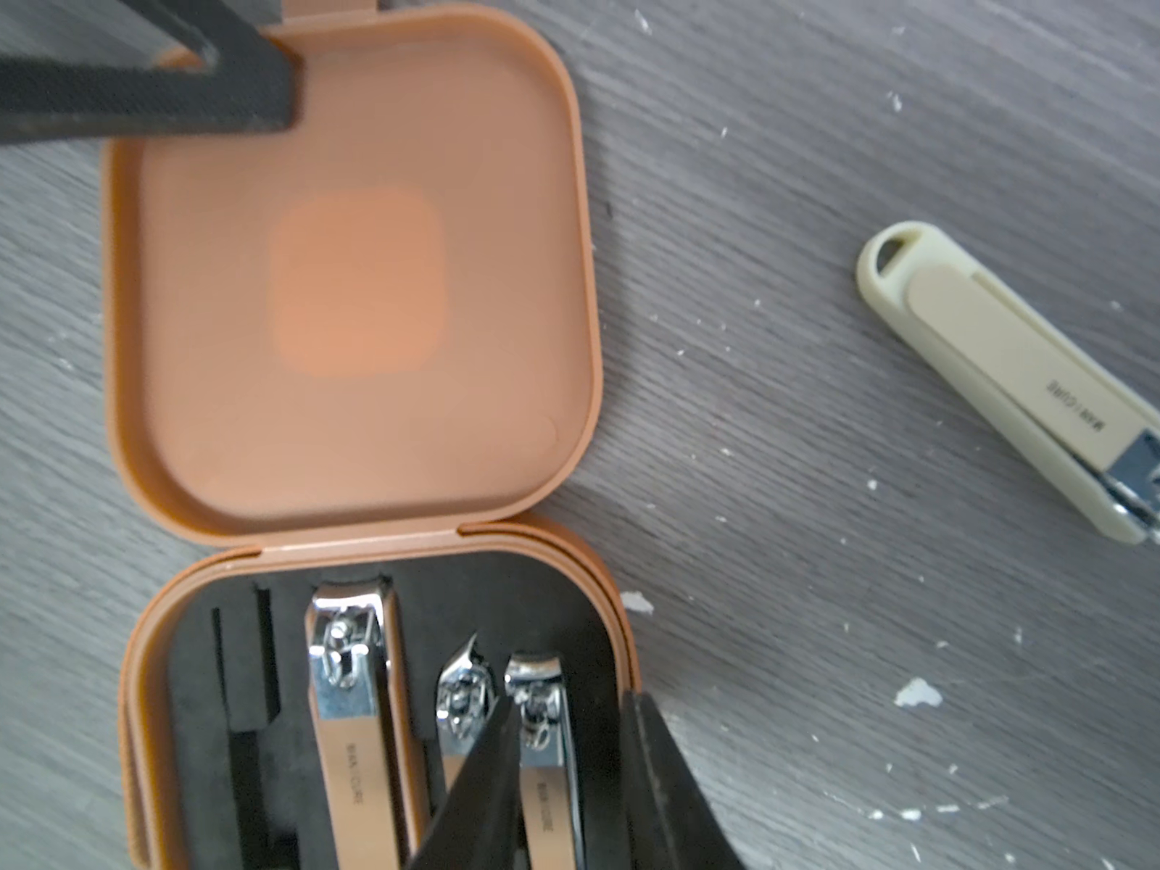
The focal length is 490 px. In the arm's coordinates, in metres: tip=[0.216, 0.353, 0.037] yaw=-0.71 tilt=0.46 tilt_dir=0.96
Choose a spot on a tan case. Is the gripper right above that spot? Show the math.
Tan case: at (353, 354)
Where the gripper would land: (593, 703)
Gap right in the picture ≈ -0.055 m
Gap up in the picture ≈ 0.067 m
Picture right, in the arm's axes = (cos(yaw), sin(yaw)) = (cos(-0.71), sin(-0.71)) = (0.758, -0.652)
Picture up, in the arm's axes = (-sin(yaw), cos(yaw)) = (0.652, 0.758)
Move = gap right · picture right + gap up · picture up = -0.055 · (0.758, -0.652) + 0.067 · (0.652, 0.758) = (0.002, 0.087) m
Target = tip + move = (0.216, 0.353) + (0.002, 0.087) = (0.218, 0.440) m
Distance to move = √(0.002² + 0.087²) = 0.087 m
Lined up (within 0.02 m)? 0.087 ≥ 0.02, so no
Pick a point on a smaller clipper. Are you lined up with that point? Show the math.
Smaller clipper: at (377, 805)
Where the gripper would land: (593, 703)
Gap right in the picture ≈ -0.045 m
Gap up in the picture ≈ -0.023 m
Picture right, in the arm's axes = (cos(yaw), sin(yaw)) = (cos(-0.71), sin(-0.71)) = (0.758, -0.652)
Picture up, in the arm's axes = (-sin(yaw), cos(yaw)) = (0.652, 0.758)
Move = gap right · picture right + gap up · picture up = -0.045 · (0.758, -0.652) + (-0.023) · (0.652, 0.758) = (-0.049, 0.012) m
Target = tip + move = (0.216, 0.353) + (-0.049, 0.012) = (0.167, 0.365) m
Distance to move = √((-0.049)² + 0.012²) = 0.050 m
Lined up (within 0.02 m)? 0.050 ≥ 0.02, so no
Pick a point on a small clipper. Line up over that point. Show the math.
Small clipper: at (1092, 436)
Where the gripper would land: (593, 703)
Gap right in the picture ≈ 0.105 m
Gap up in the picture ≈ 0.052 m
Picture right, in the arm's axes = (cos(yaw), sin(yaw)) = (cos(-0.71), sin(-0.71)) = (0.758, -0.652)
Picture up, in the arm's axes = (-sin(yaw), cos(yaw)) = (0.652, 0.758)
Move = gap right · picture right + gap up · picture up = 0.105 · (0.758, -0.652) + 0.052 · (0.652, 0.758) = (0.113, -0.029) m
Target = tip + move = (0.216, 0.353) + (0.113, -0.029) = (0.329, 0.324) m
Distance to move = √(0.113² + (-0.029)²) = 0.117 m
Lined up already (within 0.02 m)? 0.117 ≥ 0.02, so no
